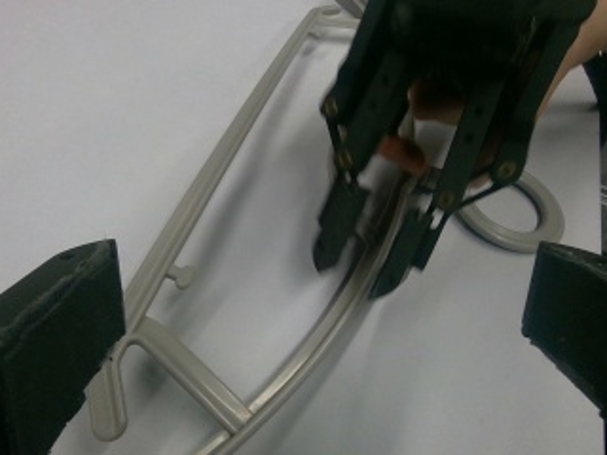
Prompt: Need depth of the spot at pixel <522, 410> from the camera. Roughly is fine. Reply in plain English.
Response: The distance between the lens and the spot at pixel <522, 410> is 17 cm.

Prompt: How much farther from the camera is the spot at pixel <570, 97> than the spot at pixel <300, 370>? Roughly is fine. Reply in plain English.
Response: The distance from the camera to the spot at pixel <570, 97> exceeds that to the spot at pixel <300, 370> by 16 cm.

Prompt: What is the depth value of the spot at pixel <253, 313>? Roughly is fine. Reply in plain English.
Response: From the viewpoint of this photo, the spot at pixel <253, 313> is 18 cm away.

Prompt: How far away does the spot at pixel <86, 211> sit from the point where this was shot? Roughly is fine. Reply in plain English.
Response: The spot at pixel <86, 211> lies at roughly 20 cm from the camera.

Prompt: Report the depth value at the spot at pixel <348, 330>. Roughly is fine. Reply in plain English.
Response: The distance from the camera to the spot at pixel <348, 330> comes out to 18 cm.

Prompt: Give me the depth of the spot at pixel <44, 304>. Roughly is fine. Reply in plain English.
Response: Relative to the camera, the spot at pixel <44, 304> sits at a depth of 6 cm.

